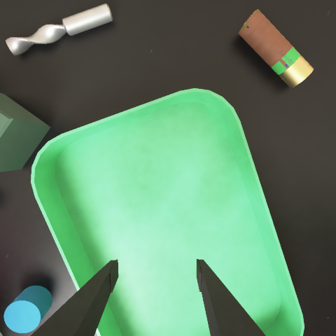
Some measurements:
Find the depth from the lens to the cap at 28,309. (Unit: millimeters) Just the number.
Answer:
170
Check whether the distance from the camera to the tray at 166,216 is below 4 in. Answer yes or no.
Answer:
no
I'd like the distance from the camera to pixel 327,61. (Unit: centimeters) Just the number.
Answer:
18.2
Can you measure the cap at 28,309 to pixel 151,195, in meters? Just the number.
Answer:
0.146
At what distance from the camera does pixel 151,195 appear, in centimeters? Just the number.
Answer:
18.3
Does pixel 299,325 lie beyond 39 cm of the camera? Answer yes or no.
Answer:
no
